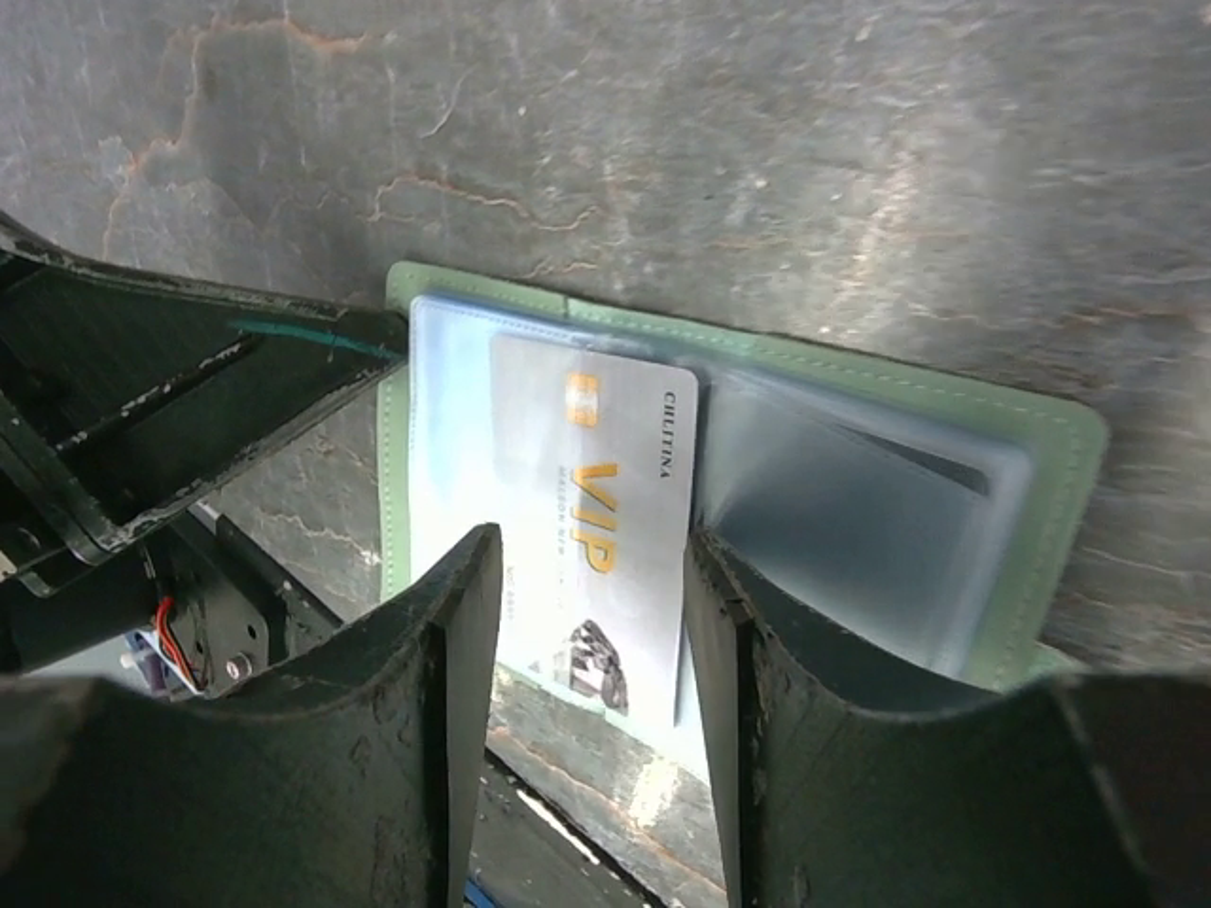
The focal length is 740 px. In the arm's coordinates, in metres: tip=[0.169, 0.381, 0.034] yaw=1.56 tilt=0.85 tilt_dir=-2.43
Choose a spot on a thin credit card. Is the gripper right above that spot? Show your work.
Thin credit card: at (595, 430)
Spot straight below the gripper: (643, 516)
Error right in the picture ≈ -0.013 m
Error up in the picture ≈ 0.018 m
Picture right, in the arm's axes = (cos(yaw), sin(yaw)) = (cos(1.56), sin(1.56)) = (0.011, 1.000)
Picture up, in the arm's axes = (-sin(yaw), cos(yaw)) = (-1.000, 0.011)
Move = error right · picture right + error up · picture up = -0.013 · (0.011, 1.000) + 0.018 · (-1.000, 0.011) = (-0.018, -0.013) m
Target = tip + move = (0.169, 0.381) + (-0.018, -0.013) = (0.151, 0.368) m
Length of the move = √((-0.018)² + (-0.013)²) = 0.022 m
Lined up (within 0.02 m)? 0.022 ≥ 0.02, so no
